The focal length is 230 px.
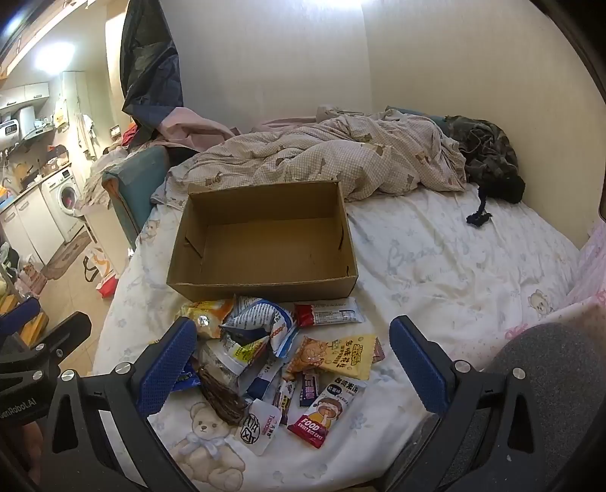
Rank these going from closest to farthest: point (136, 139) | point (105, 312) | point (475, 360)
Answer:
point (475, 360) → point (136, 139) → point (105, 312)

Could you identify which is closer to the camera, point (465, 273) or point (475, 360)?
point (475, 360)

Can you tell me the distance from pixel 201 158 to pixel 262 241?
59.9 centimetres

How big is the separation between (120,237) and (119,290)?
58.9 cm

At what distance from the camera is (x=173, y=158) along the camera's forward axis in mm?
944

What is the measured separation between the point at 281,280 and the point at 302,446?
0.277 metres

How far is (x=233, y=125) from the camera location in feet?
5.159

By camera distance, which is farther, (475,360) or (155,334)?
(155,334)

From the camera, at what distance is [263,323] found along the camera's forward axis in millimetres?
270

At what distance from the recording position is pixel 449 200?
1.985ft

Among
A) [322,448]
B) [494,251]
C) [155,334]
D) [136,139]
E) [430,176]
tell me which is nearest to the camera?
[322,448]

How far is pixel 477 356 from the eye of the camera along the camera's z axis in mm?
225

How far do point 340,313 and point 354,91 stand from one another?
6.272 feet

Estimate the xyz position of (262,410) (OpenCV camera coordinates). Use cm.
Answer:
(-3.3, 17.2, 20.8)

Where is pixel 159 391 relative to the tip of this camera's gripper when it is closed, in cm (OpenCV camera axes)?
(-5.2, 1.6, -6.3)

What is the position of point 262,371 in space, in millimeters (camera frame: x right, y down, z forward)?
(-39, 152, 266)

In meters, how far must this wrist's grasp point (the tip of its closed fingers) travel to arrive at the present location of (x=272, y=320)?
0.154

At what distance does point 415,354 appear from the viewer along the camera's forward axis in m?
0.079

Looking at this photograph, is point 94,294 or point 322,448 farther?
point 94,294

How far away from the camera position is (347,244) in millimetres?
363

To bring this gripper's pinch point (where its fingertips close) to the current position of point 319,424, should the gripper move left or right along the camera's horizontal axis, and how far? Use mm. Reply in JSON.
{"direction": "right", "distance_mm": 27}

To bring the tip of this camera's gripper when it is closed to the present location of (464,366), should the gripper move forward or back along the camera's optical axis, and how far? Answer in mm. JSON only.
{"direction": "back", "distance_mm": 70}

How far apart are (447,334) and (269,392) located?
0.265 m

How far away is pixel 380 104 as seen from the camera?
60.85 inches

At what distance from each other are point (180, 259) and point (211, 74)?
168.2 centimetres

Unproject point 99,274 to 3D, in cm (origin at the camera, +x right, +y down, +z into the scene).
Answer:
(-123.6, 14.4, 110.6)

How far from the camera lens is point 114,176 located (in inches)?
20.20
